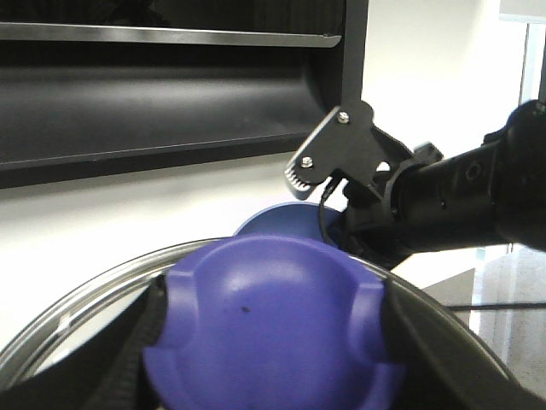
Operator: camera distance: the surface at (80, 308) less than the surface at (238, 111)? Reply YES or NO.
Robot: YES.
Operator: which one is more distant the surface at (295, 208) or the surface at (403, 320)
Reply in plain English.
Robot: The surface at (295, 208) is further away.
Operator: At what distance from the camera does the surface at (501, 240) appear? Reply in plain English.
Robot: That's 22.9 cm.
